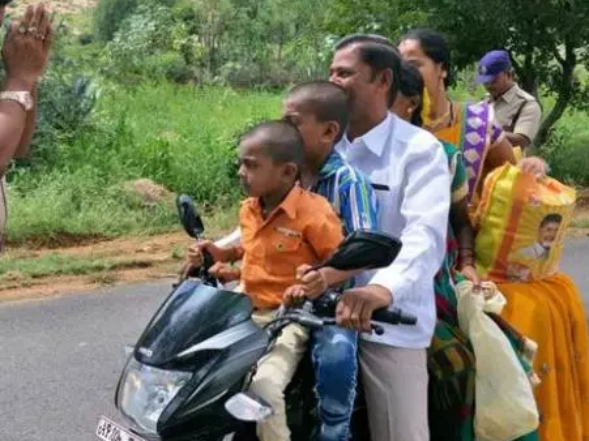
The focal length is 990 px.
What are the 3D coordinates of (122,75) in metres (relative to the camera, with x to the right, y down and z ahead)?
(-3.48, -2.95, 19.85)

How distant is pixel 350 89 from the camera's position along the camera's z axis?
114 inches

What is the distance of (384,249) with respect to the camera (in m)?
2.37

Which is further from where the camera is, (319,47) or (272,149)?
(319,47)

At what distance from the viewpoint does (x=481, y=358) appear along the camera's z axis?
301cm

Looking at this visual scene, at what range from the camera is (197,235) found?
309 cm

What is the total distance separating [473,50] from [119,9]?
1112 inches

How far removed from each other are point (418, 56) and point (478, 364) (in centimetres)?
140

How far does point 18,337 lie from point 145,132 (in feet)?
22.9

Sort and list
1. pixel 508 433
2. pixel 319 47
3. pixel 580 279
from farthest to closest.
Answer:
pixel 319 47
pixel 580 279
pixel 508 433

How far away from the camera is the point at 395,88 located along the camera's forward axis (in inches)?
117

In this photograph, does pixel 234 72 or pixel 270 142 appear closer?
pixel 270 142

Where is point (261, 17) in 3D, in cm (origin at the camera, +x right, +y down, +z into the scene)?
(-86, -537, 2616)

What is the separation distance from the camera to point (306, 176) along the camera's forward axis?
286 centimetres

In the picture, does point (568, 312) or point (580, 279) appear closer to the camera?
point (568, 312)

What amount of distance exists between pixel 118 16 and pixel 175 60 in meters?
16.1

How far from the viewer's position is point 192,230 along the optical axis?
310cm

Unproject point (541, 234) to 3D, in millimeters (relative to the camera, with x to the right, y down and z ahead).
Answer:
(827, 46, 3389)

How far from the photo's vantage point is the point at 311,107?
2.74 m

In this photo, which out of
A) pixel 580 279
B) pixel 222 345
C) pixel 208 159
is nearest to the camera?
pixel 222 345

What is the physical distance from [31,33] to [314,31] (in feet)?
60.2

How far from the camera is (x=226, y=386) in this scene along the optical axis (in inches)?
93.0

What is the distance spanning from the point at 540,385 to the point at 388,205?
0.97m
